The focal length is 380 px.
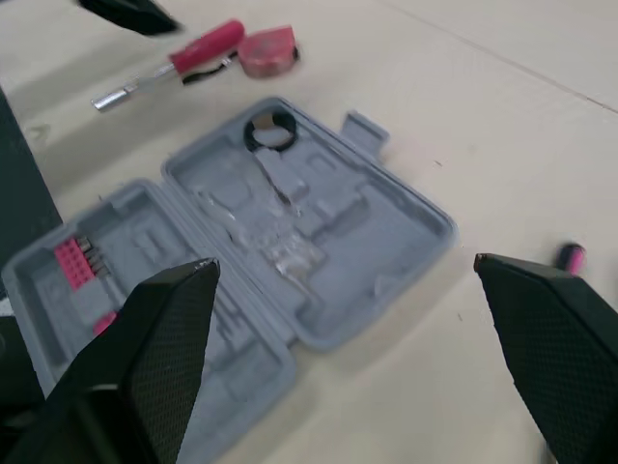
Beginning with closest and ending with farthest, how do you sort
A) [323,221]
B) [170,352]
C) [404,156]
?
[170,352]
[323,221]
[404,156]

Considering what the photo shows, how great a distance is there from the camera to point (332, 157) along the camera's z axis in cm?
29.2

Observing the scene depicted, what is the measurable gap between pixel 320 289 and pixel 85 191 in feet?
0.748

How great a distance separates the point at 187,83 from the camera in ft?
1.279

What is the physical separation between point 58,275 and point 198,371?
237 mm

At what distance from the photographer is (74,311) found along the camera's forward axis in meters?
0.247

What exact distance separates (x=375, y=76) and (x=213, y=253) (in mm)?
228

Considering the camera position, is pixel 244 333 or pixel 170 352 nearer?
pixel 170 352

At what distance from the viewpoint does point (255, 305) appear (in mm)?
222

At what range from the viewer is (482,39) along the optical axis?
0.366 m

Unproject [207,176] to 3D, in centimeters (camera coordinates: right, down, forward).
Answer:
(-8.3, -4.5, 30.3)

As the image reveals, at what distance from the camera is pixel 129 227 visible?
28.1 cm

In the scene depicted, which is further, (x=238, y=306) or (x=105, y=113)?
(x=105, y=113)

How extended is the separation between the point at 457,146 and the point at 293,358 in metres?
0.202

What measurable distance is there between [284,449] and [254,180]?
0.184 metres

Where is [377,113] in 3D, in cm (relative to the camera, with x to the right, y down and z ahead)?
(5.7, -10.2, 32.6)

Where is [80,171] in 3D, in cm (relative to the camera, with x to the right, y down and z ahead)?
(-20.6, -5.5, 33.8)

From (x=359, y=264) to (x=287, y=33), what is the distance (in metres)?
0.273

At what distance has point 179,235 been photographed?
26.7 cm

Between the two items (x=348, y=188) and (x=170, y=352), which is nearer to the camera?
(x=170, y=352)

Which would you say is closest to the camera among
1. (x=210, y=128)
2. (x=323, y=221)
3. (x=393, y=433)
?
(x=393, y=433)

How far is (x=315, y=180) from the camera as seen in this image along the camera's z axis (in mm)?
282

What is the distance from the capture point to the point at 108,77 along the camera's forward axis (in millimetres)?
415
